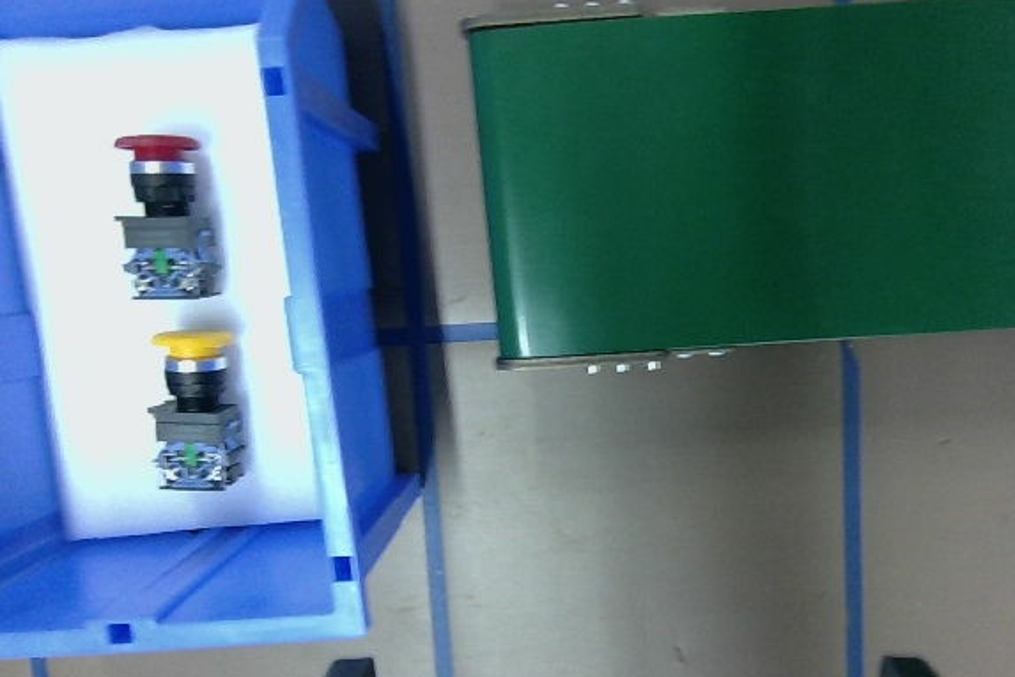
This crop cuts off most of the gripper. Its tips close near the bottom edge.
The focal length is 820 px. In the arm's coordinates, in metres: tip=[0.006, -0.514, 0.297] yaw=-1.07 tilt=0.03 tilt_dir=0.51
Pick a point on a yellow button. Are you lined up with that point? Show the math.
Yellow button: at (186, 344)
Spot straight below the gripper: (598, 434)
Error right in the image ~ -0.200 m
Error up in the image ~ 0.058 m
Image right, in the arm's axes = (cos(yaw), sin(yaw)) = (cos(-1.07), sin(-1.07)) = (0.480, -0.877)
Image up, in the arm's axes = (-sin(yaw), cos(yaw)) = (0.877, 0.480)
Move = error right * image right + error up * image up = -0.200 * (0.480, -0.877) + 0.058 * (0.877, 0.480) = (-0.045, 0.203) m
New position = tip + move = (0.006, -0.514) + (-0.045, 0.203) = (-0.039, -0.311) m
Distance to move = sqrt((-0.045)**2 + 0.203**2) = 0.208 m
Lined up (within 0.02 m)? 0.208 >= 0.02, so no
